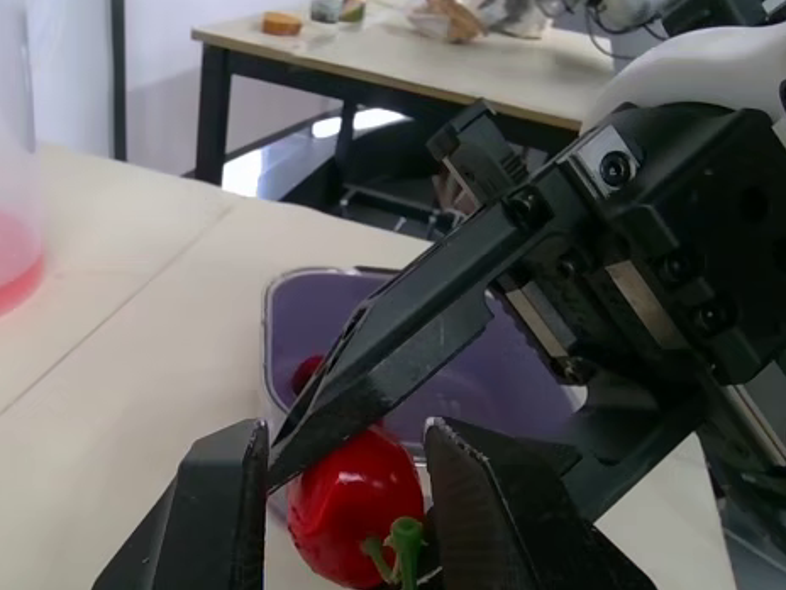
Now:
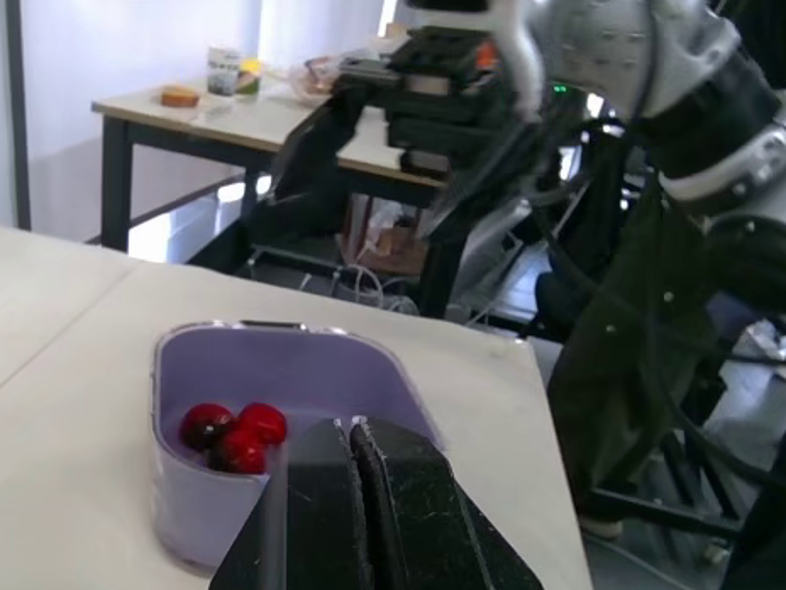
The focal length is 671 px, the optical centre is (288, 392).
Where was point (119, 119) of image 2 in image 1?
[219, 47]
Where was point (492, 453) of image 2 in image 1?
hidden
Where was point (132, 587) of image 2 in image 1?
hidden
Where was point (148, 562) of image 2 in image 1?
hidden
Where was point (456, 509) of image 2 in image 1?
on the gripper
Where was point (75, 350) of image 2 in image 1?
[175, 289]
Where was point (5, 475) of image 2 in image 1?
[106, 417]
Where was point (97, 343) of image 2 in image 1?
[197, 283]
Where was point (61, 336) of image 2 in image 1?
[161, 274]
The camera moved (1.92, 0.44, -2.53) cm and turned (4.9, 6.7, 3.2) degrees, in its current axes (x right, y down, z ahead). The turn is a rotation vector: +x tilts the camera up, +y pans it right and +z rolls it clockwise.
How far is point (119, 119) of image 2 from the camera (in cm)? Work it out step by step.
Same point in image 1: (219, 47)
Lens distortion: small
Without the rotation = (219, 47) rotated by (-4.9, -6.7, -3.2) degrees = (125, 117)
Parallax in x = 125 - 119 = 6 px, too small to triangulate
Depth ≈ 122.3 cm
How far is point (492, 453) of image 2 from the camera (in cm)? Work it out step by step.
Same point in image 1: hidden, so can't triangulate
Depth ≈ 45.4 cm
